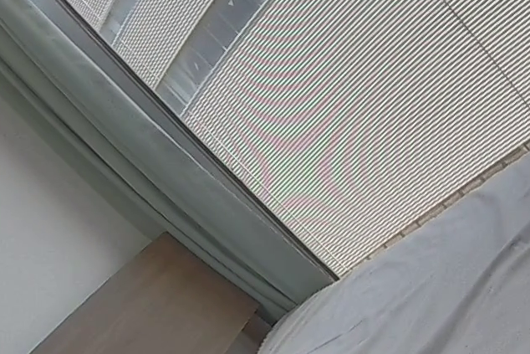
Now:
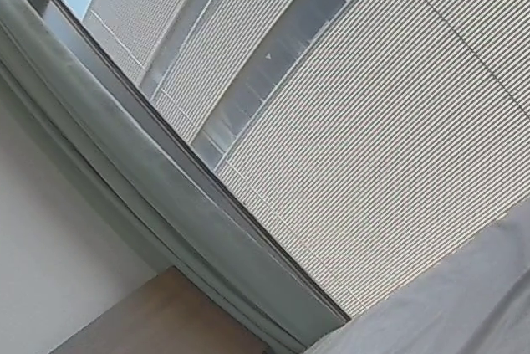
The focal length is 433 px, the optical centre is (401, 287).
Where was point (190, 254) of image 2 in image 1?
[184, 221]
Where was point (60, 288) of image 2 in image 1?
[58, 262]
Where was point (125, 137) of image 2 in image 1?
[116, 110]
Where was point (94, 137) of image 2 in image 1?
[84, 111]
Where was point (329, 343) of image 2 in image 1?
[321, 300]
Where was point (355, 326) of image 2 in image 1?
[346, 285]
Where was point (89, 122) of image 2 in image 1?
[79, 96]
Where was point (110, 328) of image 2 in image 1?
[114, 296]
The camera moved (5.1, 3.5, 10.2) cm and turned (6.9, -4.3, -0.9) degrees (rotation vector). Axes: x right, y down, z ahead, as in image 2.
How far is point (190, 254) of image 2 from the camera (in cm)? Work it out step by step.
Same point in image 1: (184, 221)
Lens distortion: too large to triangulate
Depth by eye ≈ 117.8 cm
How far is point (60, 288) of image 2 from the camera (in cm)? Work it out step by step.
Same point in image 1: (58, 262)
Lens distortion: too large to triangulate
Depth by eye ≈ 100.6 cm
